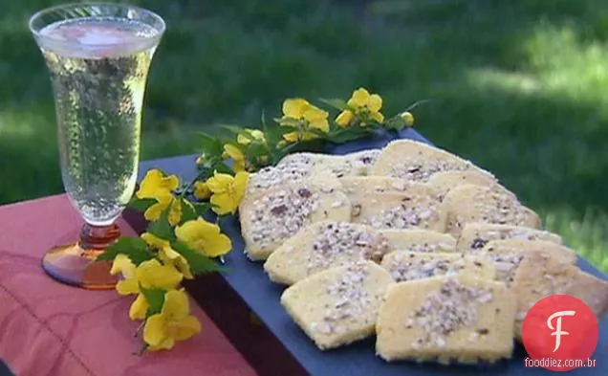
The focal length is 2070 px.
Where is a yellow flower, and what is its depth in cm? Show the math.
Position in the image: (170, 322)
Edges: (150, 349), (187, 297)
Size in the image = sqrt((187 - 150)^2 + (349 - 297)^2) = 64 px
Real size: about 3.4 cm
Distance from the camera = focal length * real size / size in the image = 2070 * 3.4 / 64 = 110.0 cm
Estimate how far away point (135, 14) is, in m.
1.206
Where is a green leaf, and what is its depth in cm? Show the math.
Position in the image: (128, 250)
Edges: (97, 256), (151, 253)
Size in the image = sqrt((151 - 97)^2 + (256 - 253)^2) = 54 px
Real size: about 2.9 cm
Distance from the camera = focal length * real size / size in the image = 2070 * 2.9 / 54 = 111.2 cm
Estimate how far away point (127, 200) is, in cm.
119.6
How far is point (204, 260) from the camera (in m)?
1.116
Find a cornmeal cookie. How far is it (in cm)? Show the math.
Position in the image: (446, 320)
Edges: (376, 324), (513, 318)
Size in the image = sqrt((513 - 376)^2 + (324 - 318)^2) = 137 px
Real size: about 7.0 cm
Distance from the camera = focal length * real size / size in the image = 2070 * 7.0 / 137 = 105.8 cm
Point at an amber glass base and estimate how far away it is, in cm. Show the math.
Position in the image: (83, 259)
Edges: (53, 277), (119, 235)
Size in the image = sqrt((119 - 53)^2 + (277 - 235)^2) = 78 px
Real size: about 4.6 cm
Distance from the camera = focal length * real size / size in the image = 2070 * 4.6 / 78 = 122.1 cm
